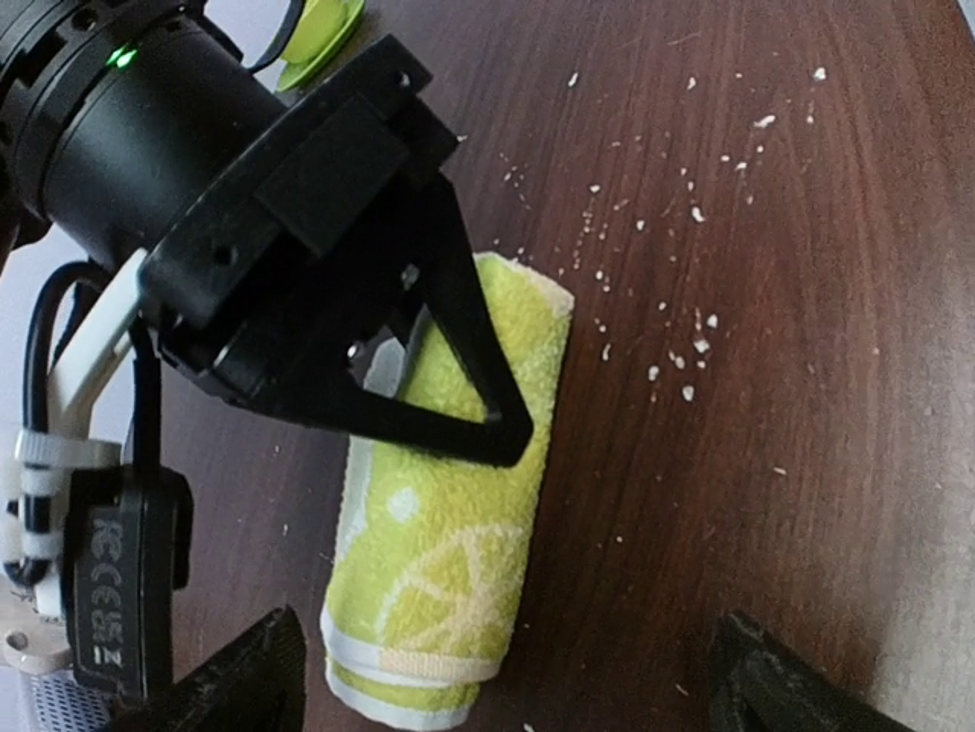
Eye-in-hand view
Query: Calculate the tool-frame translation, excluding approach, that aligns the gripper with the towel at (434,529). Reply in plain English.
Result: You'd go 1.8 cm left and 0.2 cm up.
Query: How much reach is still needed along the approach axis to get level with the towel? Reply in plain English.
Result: 3.4 cm.
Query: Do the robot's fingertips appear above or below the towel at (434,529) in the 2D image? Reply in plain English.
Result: The robot's fingertips appear below the towel at (434,529) in the 2D image.
